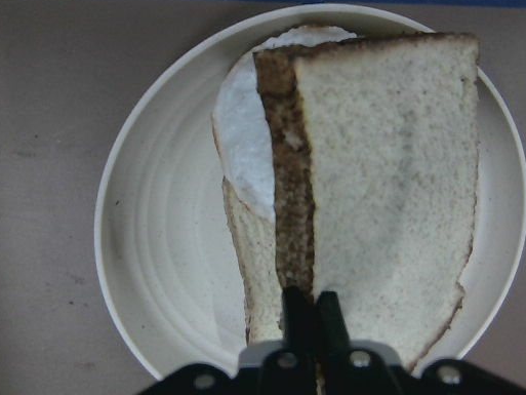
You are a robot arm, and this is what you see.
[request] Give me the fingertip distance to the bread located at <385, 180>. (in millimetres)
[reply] 54 millimetres in a straight line.
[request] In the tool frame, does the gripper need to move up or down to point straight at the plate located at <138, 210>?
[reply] In the tool frame, the vertical direction toward the plate located at <138, 210> is up.
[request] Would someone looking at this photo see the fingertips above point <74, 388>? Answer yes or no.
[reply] Yes.
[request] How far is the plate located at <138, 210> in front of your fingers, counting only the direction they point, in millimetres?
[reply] 55 millimetres forward.
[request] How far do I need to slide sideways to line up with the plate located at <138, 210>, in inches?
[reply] About 2.8 inches left.
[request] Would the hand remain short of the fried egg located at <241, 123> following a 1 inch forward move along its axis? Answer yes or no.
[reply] Yes.
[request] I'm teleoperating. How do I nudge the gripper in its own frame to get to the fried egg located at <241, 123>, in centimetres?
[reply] You'd move 2.5 centimetres left, 6.4 centimetres up and 4.3 centimetres forward.
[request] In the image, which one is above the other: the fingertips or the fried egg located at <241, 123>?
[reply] The fried egg located at <241, 123> appears above the fingertips in the image.
